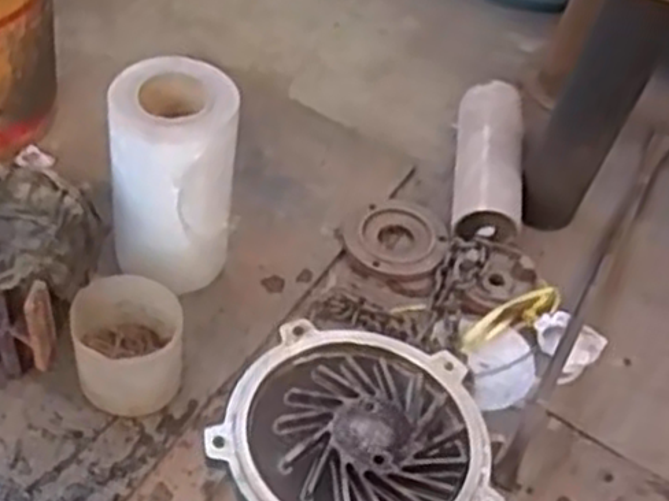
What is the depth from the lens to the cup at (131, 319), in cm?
105.3
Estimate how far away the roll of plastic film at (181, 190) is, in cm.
108.5
